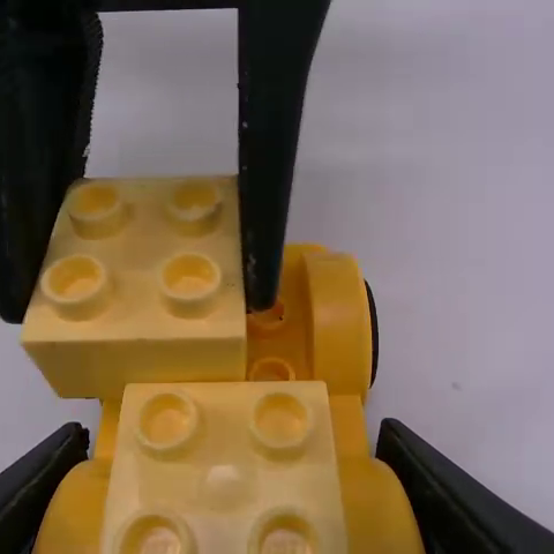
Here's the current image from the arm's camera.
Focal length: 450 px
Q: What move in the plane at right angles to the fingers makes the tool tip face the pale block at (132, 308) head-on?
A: Left: 1.5 centimetres, up: 4.0 centimetres.
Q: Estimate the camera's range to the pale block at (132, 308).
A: Around 6.7 centimetres.
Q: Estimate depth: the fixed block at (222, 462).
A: Around 6.3 centimetres.
